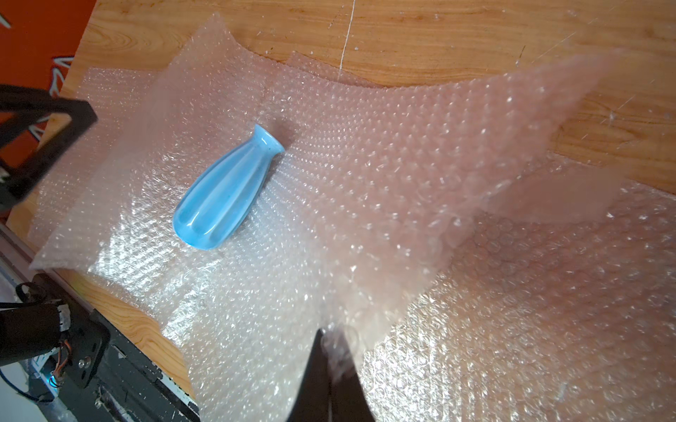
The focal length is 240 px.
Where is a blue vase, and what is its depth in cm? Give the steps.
Position in the image: (214, 205)
Endpoints: (186, 242), (271, 135)
Apparent size = sqrt((271 - 186)^2 + (242 - 135)^2) = 137 px
Physical size ≈ 13.0 cm
Distance from the camera = focal length * physical size / apparent size = 240 * 13.0 / 137 = 22.8 cm
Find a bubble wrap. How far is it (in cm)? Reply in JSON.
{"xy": [240, 304], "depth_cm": 23.3}
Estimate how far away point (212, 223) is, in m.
0.231
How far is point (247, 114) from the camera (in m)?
0.295
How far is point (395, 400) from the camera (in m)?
0.182
